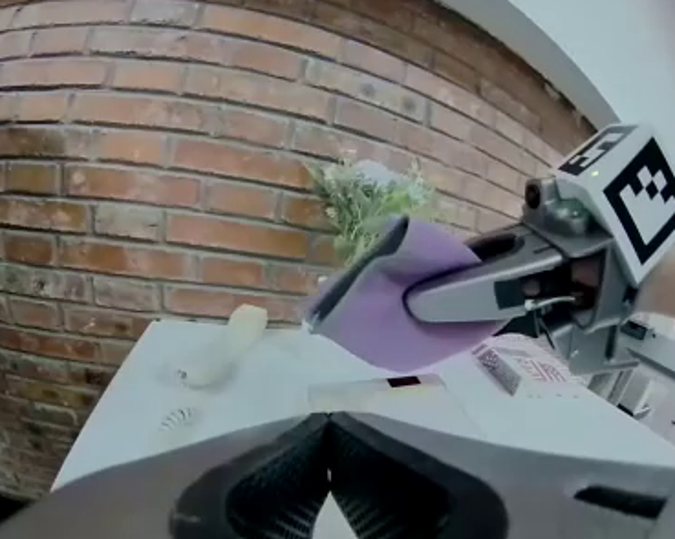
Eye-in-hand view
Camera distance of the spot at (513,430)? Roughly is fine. 310 mm from the camera.
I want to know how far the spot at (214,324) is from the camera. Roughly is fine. It's about 446 mm away.
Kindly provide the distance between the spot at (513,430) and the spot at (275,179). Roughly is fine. 512 mm
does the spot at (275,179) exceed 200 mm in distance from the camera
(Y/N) Y
